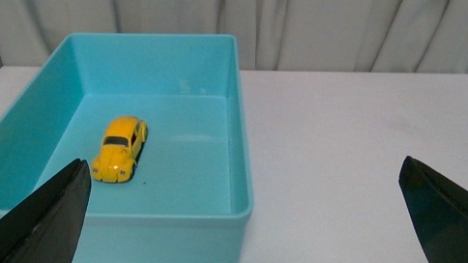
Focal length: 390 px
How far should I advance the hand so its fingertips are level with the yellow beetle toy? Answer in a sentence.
The axial distance from the jaws to the yellow beetle toy is 9.9 inches.
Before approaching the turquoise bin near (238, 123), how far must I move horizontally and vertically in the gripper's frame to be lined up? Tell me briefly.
It's 0.9 inches right and 6.0 inches down.
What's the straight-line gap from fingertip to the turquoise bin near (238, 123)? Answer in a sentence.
The turquoise bin is located 10.7 inches from the end effector's fingertips.
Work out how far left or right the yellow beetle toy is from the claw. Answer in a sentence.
In the left-right direction, the yellow beetle toy is displaced from the claw by 4.0 inches left.
